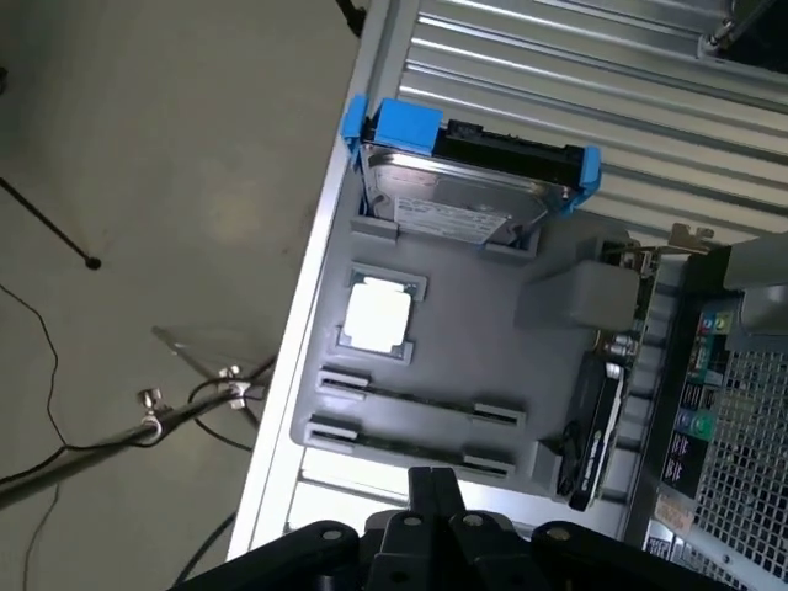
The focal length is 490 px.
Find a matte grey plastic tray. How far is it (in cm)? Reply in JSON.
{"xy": [491, 344], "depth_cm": 35.3}
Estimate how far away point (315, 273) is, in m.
0.362
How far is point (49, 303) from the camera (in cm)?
122.8
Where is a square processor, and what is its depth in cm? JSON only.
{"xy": [376, 313], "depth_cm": 34.0}
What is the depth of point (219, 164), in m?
1.256
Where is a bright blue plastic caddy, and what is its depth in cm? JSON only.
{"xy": [402, 122], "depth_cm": 20.6}
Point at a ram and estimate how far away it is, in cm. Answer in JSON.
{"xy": [419, 400], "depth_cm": 34.3}
